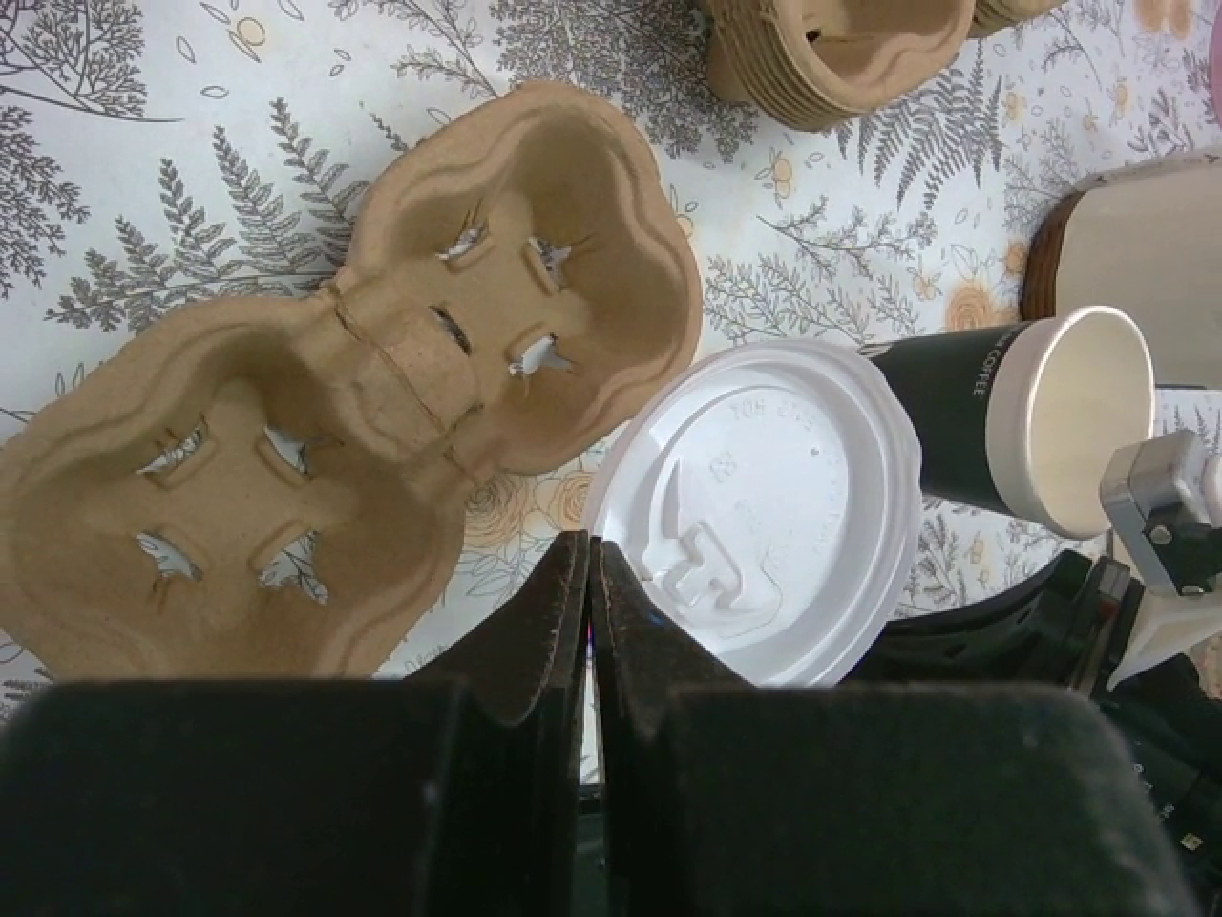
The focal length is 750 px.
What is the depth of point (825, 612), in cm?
19.1
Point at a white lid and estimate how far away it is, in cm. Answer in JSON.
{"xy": [757, 495], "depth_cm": 17.7}
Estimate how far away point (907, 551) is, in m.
0.187
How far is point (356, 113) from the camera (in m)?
0.234
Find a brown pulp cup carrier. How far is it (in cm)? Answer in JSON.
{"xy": [426, 373], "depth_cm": 21.0}
